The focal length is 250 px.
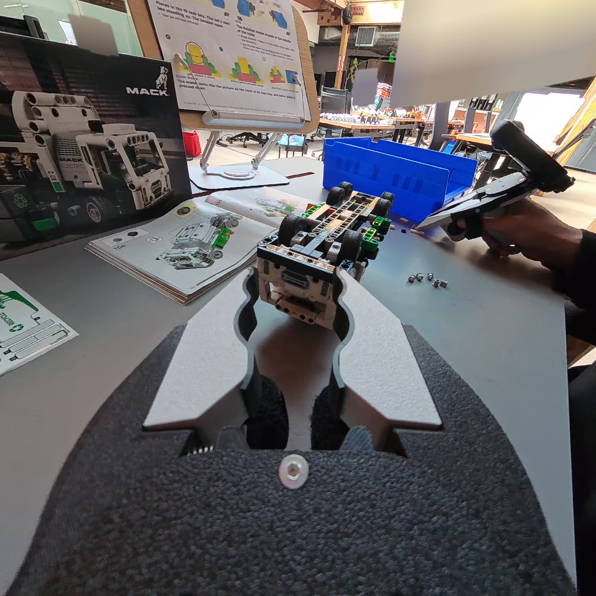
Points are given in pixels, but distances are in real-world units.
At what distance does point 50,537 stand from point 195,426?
0.028 m

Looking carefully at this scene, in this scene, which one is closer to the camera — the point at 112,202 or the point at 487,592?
the point at 487,592

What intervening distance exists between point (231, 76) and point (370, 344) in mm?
568

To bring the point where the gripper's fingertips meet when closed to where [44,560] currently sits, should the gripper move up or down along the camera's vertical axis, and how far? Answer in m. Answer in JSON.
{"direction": "down", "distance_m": 0.059}

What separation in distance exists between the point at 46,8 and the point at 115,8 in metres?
1.051

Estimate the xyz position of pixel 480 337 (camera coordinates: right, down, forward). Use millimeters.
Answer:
(193, 42, 264)

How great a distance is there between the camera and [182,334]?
0.089 meters

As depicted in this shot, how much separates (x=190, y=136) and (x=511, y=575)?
14.496 ft

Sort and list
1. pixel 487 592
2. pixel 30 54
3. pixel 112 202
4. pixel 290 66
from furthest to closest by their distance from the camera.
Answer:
pixel 290 66 → pixel 112 202 → pixel 30 54 → pixel 487 592

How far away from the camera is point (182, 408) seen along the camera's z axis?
6.5 cm

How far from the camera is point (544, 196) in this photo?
12.748 ft

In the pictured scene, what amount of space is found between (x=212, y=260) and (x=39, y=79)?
231mm

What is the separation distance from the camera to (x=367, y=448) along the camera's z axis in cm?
5.7

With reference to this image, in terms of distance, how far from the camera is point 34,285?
0.832ft

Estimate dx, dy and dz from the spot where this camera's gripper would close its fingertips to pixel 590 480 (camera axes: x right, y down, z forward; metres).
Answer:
(0.203, 0.141, 0.021)

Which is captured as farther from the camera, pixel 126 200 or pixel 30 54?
pixel 126 200

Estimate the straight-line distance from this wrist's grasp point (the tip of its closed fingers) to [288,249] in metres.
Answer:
0.044

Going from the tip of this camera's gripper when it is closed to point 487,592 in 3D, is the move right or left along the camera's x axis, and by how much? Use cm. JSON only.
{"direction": "right", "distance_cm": 2.8}

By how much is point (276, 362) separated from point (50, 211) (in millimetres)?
322

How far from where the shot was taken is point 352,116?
3.344m

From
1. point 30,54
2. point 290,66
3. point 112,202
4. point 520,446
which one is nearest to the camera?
point 520,446

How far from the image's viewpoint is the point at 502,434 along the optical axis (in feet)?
0.197

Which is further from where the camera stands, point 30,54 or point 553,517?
point 30,54

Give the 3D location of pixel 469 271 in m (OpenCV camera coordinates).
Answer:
(0.256, -0.040, 0.374)

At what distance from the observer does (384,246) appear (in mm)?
404

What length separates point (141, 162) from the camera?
34.6cm

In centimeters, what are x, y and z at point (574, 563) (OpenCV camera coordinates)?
(14.9, 14.3, 13.5)
